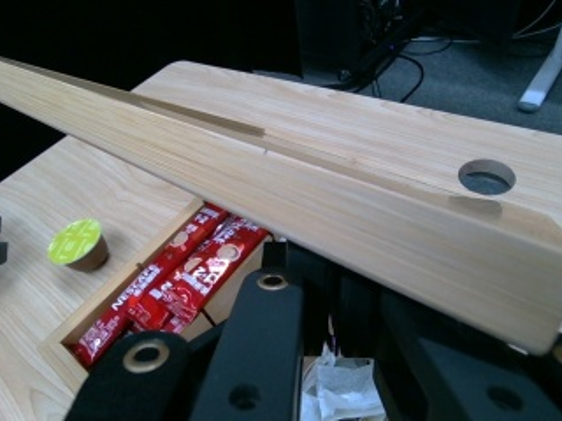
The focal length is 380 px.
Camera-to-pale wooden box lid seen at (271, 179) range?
7.0cm.
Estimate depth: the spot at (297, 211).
6.7cm.
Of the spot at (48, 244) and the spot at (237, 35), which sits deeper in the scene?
The spot at (237, 35).
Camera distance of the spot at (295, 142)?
44.9cm.
